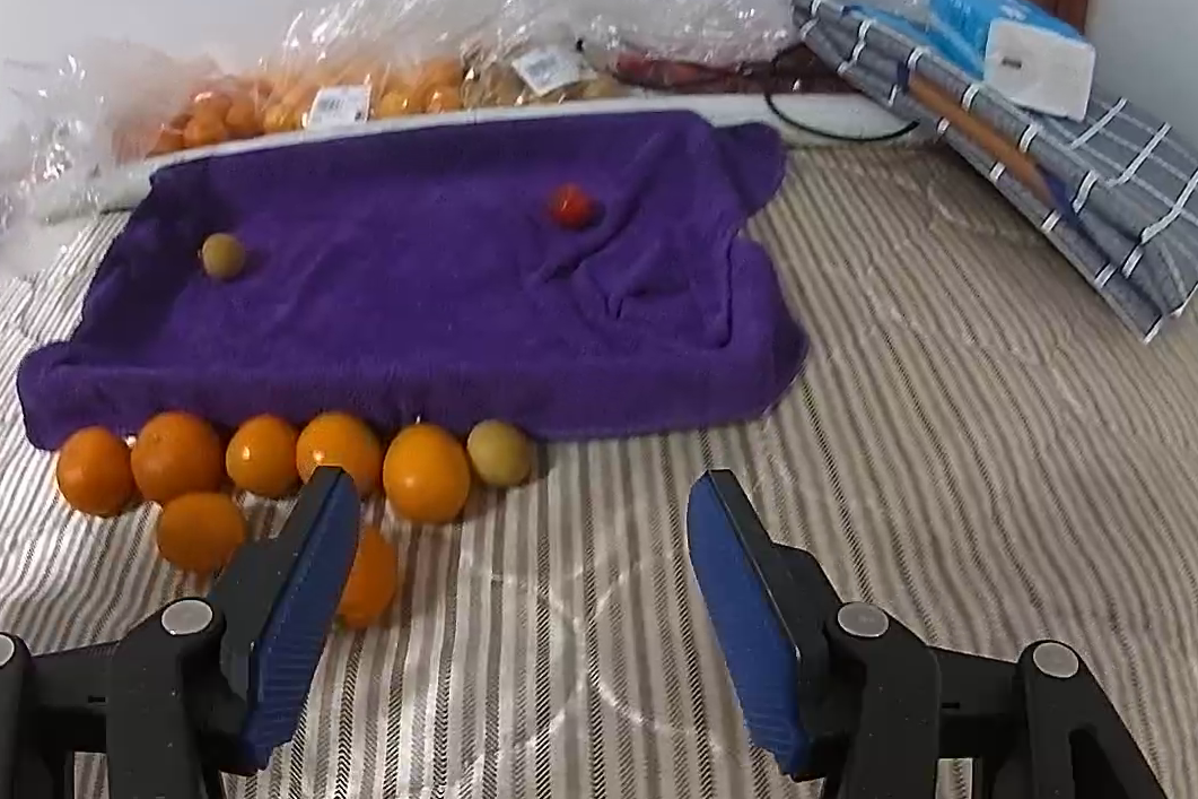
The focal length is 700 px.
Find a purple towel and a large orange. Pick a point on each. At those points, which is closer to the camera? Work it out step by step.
Purple towel: at (410, 283), depth ≈ 35.5 cm
Large orange: at (423, 466), depth ≈ 24.0 cm
Depths: 24.0 < 35.5
Closer: large orange
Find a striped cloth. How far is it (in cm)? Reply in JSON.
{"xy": [517, 798], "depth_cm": 16.9}
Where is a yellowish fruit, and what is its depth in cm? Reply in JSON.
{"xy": [498, 451], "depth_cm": 25.0}
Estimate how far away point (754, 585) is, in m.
0.082
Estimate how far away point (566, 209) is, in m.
0.359
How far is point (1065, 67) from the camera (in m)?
0.335
